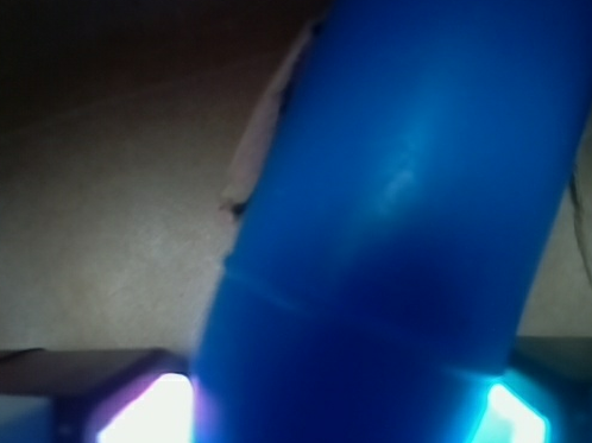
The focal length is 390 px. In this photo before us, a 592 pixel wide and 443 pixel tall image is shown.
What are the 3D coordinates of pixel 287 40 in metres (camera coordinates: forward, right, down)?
(0.072, -0.002, -0.033)

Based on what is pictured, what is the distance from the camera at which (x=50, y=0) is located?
6.9 centimetres

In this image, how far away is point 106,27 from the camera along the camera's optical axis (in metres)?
0.070

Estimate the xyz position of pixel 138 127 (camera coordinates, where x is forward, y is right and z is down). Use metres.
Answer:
(0.073, -0.029, -0.017)

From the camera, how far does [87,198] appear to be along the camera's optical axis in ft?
0.241

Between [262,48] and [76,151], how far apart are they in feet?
0.129

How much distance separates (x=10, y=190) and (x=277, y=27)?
59 millimetres

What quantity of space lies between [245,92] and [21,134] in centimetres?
4.3

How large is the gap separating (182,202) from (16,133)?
0.110 ft

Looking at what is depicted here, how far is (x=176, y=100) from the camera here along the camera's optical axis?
0.237 ft

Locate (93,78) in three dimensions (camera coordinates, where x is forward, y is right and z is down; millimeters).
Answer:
(71, -37, -26)

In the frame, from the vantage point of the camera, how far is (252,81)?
0.238 ft

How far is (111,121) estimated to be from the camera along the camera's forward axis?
7.2 cm

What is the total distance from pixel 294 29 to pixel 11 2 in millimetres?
53

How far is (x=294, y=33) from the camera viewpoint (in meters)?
0.072

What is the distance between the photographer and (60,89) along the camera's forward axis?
0.071 m

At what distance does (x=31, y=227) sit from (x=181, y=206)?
29 mm

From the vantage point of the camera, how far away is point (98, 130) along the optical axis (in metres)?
0.072
